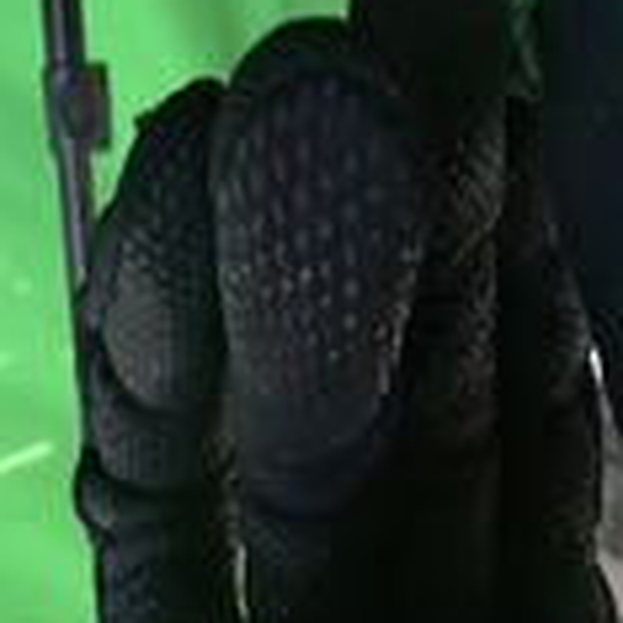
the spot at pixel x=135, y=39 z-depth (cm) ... 115
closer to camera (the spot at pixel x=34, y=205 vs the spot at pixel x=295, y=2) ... spot at pixel x=34, y=205
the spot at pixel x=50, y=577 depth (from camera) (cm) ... 116
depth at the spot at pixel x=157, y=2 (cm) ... 117
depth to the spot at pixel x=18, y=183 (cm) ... 108
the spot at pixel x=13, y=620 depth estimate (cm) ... 113
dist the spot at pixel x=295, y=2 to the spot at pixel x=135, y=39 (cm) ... 36
